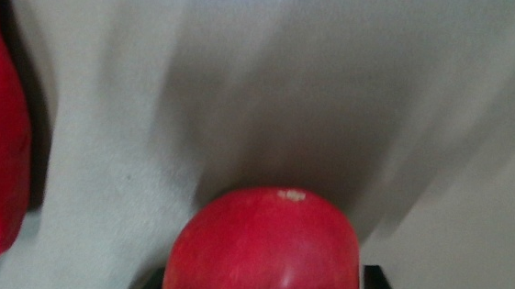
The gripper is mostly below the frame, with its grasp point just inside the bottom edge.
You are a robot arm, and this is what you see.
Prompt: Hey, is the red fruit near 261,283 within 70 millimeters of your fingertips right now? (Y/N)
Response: Y

